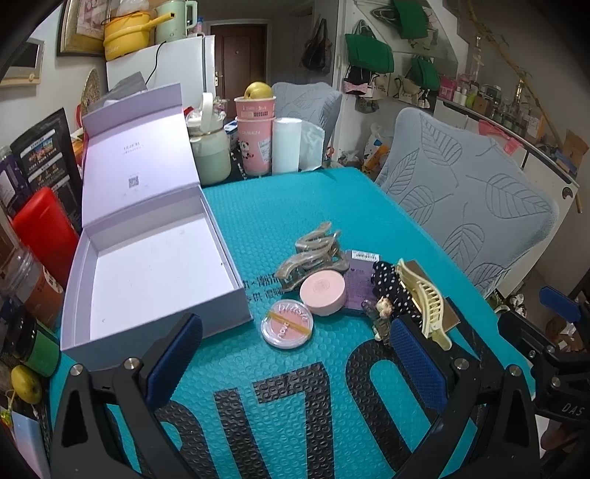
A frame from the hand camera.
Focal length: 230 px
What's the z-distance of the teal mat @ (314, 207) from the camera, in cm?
Roughly 38.5 cm
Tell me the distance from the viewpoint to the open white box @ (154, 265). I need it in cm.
Roughly 27.6 cm
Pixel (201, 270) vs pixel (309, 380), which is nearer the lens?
Pixel (309, 380)
